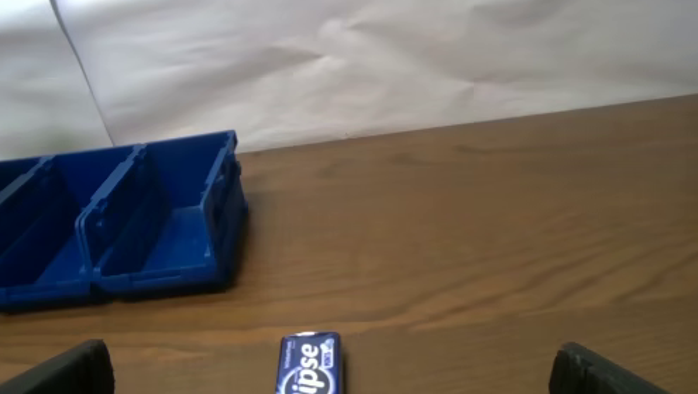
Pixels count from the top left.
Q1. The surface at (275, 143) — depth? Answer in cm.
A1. I'd say 62.1 centimetres.

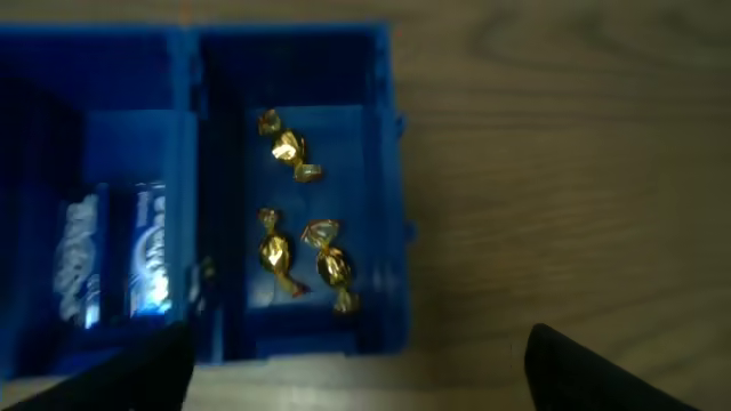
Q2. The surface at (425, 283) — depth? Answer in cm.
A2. I'd say 25.0 centimetres.

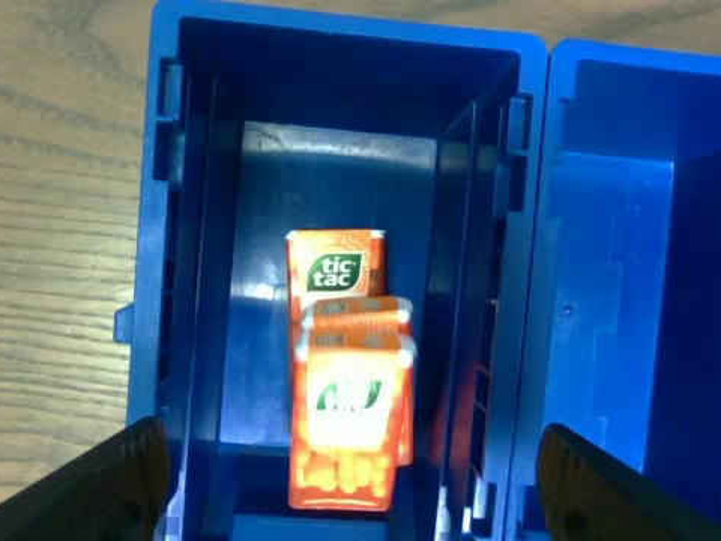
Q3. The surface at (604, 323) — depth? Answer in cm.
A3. I'd say 20.9 centimetres.

